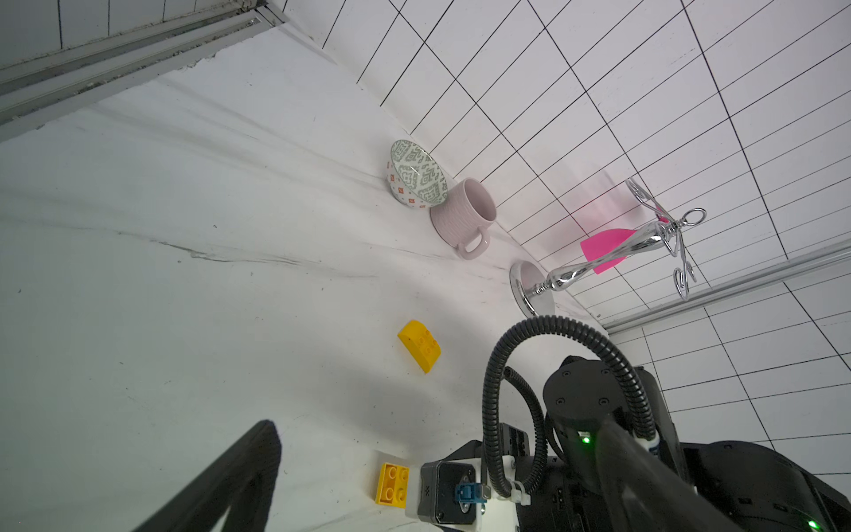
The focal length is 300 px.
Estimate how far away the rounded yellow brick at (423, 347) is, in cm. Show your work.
Real size ~ 6.2 cm
Opposite edges: (406, 324), (435, 363)
Size in the image = sqrt((435 - 406)**2 + (363 - 324)**2) = 49 px
Distance = focal length * real size / size in the image = 300 * 6.2 / 49 = 38.0 cm
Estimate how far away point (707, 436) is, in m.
0.700
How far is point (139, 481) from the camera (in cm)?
20.2
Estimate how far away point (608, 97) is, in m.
0.554
